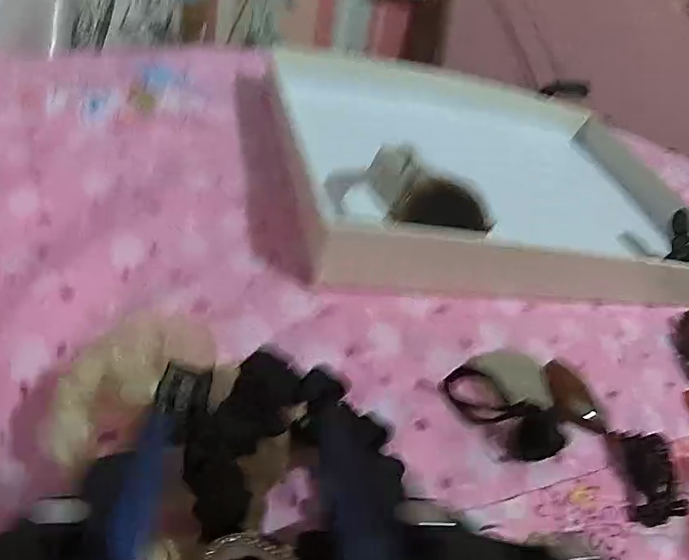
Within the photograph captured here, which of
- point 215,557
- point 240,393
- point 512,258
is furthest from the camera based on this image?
point 512,258

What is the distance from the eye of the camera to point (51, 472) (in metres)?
0.118

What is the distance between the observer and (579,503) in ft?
0.512

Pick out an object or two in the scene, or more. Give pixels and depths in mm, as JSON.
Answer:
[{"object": "white tray", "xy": [526, 273], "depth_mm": 228}]

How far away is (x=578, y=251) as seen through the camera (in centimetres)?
22.5

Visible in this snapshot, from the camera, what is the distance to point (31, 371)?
139 millimetres

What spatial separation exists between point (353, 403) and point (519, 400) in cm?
6.3

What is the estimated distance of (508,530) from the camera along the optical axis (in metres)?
0.143

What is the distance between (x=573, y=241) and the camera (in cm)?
30.0

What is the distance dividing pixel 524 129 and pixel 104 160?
36.3 centimetres

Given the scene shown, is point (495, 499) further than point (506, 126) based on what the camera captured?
No

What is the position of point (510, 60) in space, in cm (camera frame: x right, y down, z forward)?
(44.1, -54.3, 114.8)

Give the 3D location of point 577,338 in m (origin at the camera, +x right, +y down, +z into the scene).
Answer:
(0.115, 0.027, 0.228)

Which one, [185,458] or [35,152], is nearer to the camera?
[185,458]

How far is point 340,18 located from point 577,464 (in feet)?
3.905

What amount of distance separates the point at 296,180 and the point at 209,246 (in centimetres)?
5.8

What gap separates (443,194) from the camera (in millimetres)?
220

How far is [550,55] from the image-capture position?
45.88 inches
